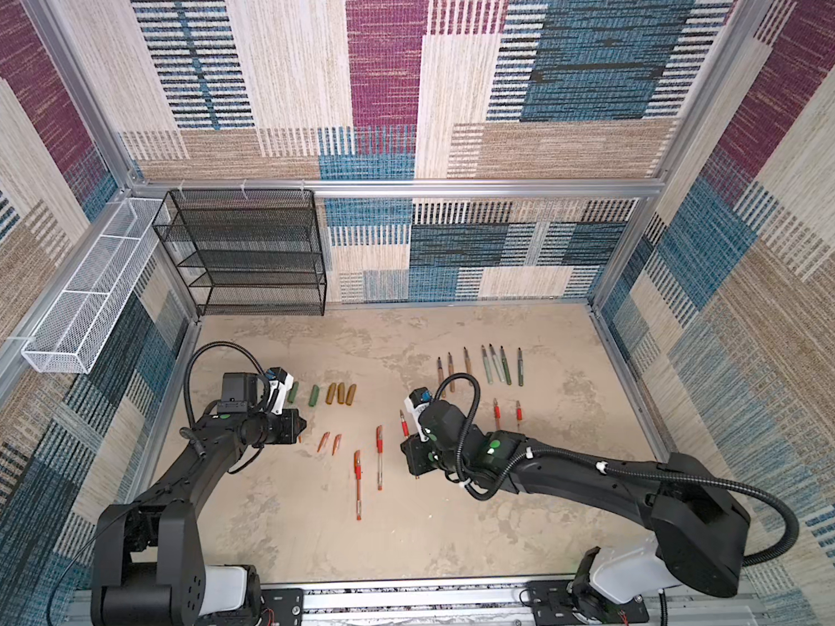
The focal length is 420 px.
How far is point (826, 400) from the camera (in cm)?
62.5
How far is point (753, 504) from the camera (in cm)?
75.5
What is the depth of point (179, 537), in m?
0.43
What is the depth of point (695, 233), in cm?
87.3
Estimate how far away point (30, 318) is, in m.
0.67
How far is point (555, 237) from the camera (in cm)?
110.7
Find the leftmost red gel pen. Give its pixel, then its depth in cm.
(358, 469), 91.0 cm
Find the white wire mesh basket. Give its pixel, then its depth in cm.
(73, 334), 71.9 cm
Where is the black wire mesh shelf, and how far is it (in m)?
(240, 252), 1.112 m
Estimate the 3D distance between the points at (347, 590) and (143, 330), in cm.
74.8
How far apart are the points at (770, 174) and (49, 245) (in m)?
1.23
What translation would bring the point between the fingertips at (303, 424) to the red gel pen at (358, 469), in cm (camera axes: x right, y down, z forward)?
11.7, 10.0, 1.3
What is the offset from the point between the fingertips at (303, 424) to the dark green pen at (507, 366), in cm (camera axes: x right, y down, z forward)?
49.0, -11.4, 18.5
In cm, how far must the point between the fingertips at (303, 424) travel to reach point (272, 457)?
12.1
